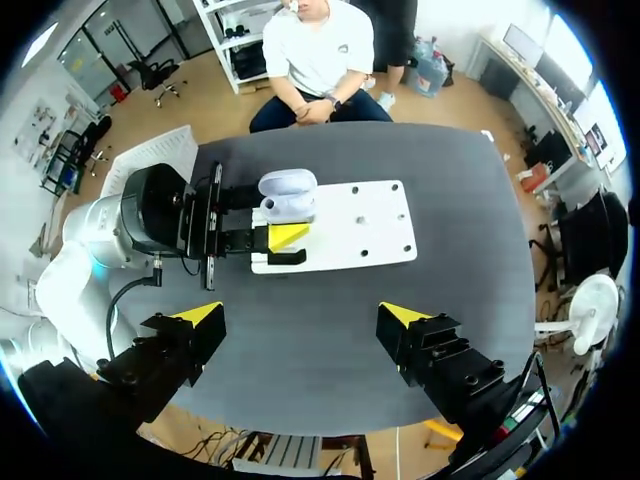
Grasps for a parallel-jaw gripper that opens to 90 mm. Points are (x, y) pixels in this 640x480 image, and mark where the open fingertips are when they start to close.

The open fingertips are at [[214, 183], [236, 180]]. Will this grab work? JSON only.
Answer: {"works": true}

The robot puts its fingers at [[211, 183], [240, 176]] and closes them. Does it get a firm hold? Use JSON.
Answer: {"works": true}

